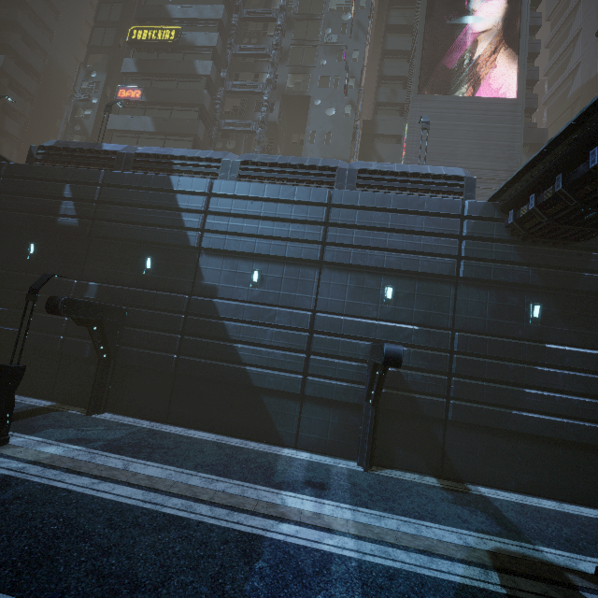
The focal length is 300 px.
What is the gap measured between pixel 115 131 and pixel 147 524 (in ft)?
107

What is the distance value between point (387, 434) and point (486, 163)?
946 inches

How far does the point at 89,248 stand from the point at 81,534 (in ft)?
44.0

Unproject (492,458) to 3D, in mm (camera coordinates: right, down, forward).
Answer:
(7771, 6385, 11984)

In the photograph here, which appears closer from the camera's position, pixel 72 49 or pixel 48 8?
pixel 48 8

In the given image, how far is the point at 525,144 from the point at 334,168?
81.5 feet

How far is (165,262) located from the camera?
14.8 m

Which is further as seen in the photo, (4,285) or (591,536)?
(4,285)

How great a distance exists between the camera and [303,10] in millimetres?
31000

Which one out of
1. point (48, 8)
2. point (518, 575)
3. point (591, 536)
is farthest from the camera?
point (48, 8)

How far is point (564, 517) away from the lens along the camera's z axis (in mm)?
10273

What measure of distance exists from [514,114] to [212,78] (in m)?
26.9

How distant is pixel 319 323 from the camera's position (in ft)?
43.7

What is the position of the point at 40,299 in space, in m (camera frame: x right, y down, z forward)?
(-12.99, 0.02, 15.03)

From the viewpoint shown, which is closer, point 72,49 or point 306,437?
point 306,437

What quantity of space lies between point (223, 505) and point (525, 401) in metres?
11.9

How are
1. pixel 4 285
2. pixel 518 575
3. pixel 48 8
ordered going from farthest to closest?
1. pixel 48 8
2. pixel 4 285
3. pixel 518 575

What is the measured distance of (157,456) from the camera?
33.8ft

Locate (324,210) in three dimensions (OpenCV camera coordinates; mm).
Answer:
(1210, -4157, 14078)

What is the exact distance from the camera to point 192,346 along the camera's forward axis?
45.3 feet

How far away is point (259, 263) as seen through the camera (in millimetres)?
14273

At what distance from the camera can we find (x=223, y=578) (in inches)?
223

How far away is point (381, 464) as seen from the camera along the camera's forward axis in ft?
41.2
